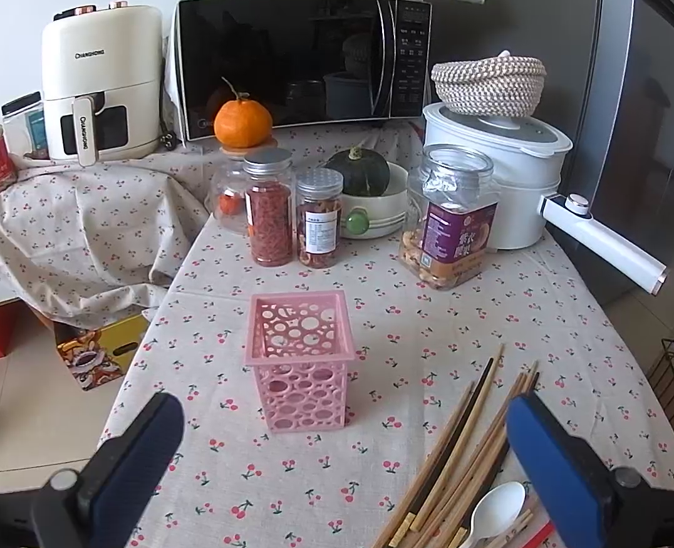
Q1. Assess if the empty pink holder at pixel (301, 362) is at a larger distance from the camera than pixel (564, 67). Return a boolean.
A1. False

